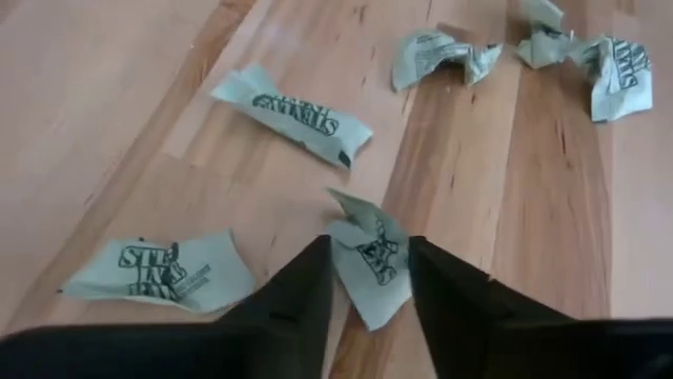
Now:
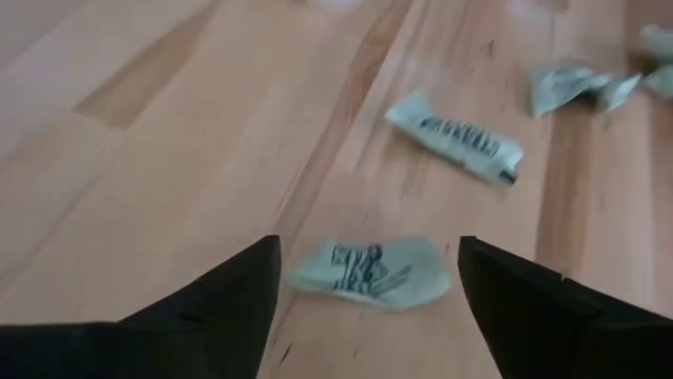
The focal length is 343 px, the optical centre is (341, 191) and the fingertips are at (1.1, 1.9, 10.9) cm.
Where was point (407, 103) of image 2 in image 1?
[240, 79]
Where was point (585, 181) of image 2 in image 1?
[438, 160]
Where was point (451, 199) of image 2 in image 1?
[287, 184]
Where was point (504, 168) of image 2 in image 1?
[342, 151]
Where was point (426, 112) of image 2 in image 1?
[260, 88]
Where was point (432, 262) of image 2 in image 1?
[231, 260]
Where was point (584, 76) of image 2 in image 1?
[445, 45]
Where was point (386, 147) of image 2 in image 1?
[225, 127]
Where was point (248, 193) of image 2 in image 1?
[52, 187]
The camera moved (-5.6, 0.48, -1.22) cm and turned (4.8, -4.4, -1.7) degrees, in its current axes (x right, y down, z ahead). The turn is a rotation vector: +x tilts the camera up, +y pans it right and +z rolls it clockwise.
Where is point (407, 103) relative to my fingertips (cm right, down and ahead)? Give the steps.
Same point in image 1: (240, 79)
Lens distortion: small
Corrected for the turn = (240, 79) rotated by (-4.8, 4.4, 1.7) degrees = (273, 109)
Disparity in x = 273 − 407 = -134 px
Pixels from centre = 273 − 341 = -68 px
Depth = (focal length × move right − pixels from centre × move ahead) ÷ disparity = (343 × (-5.6) − (-68) × (-1.22)) ÷ (-134) = (-1920.8 − 82.96) ÷ (-134) = -2003.76 ÷ (-134) = 15.0 cm
Right of the camera = (x − centre x) × depth ÷ focal length = (407 − 341) × 15.0 ÷ 343 = 2.9 cm
Down from the camera = (y − centre y) × depth ÷ focal length = (103 − 191) × 15.0 ÷ 343 = -3.8 cm
Offset = (right, down, depth) − fingertips = (2.9, -3.8, 15.0) − (1.1, 1.9, 10.9) = (1.8, -5.7, 4.1) cm
Between the fingers? no
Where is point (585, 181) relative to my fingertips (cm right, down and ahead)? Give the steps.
Same point in image 1: (438, 160)
Lens distortion: small
Corrected for the turn = (438, 160) rotated by (-4.8, 4.4, 1.7) degrees = (467, 192)
Disparity in x = 467 − 585 = -118 px
Pixels from centre = 467 − 341 = 126 px
Depth = (focal length × move right − pixels from centre × move ahead) ÷ disparity = (343 × (-5.6) − 126 × (-1.22)) ÷ (-118) = (-1920.8 − (-153.72)) ÷ (-118) = -1767.08 ÷ (-118) = 15.0 cm
Right of the camera = (x − centre x) × depth ÷ focal length = (585 − 341) × 15.0 ÷ 343 = 10.7 cm
Down from the camera = (y − centre y) × depth ÷ focal length = (181 − 191) × 15.0 ÷ 343 = -0.4 cm
Offset = (right, down, depth) − fingertips = (10.7, -0.4, 15.0) − (1.1, 1.9, 10.9) = (9.6, -2.3, 4.1) cm
Between the fingers? no
